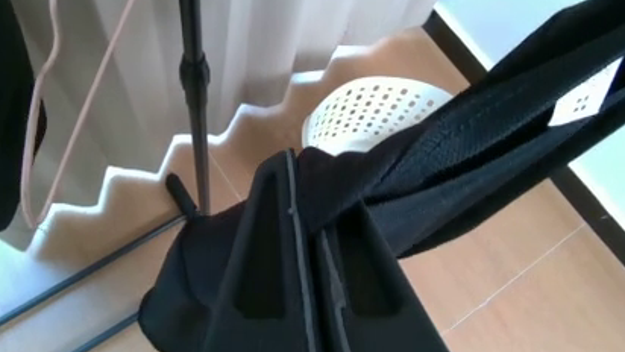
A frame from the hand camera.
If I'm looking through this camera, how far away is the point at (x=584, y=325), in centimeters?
Around 142.6 cm.
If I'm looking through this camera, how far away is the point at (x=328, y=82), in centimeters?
Around 158.5 cm.
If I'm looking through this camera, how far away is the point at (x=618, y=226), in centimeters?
Around 145.8 cm.
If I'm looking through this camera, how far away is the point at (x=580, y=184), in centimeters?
Around 149.2 cm.
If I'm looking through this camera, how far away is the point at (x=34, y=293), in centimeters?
Around 119.4 cm.
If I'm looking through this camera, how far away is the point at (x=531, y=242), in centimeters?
Around 150.1 cm.
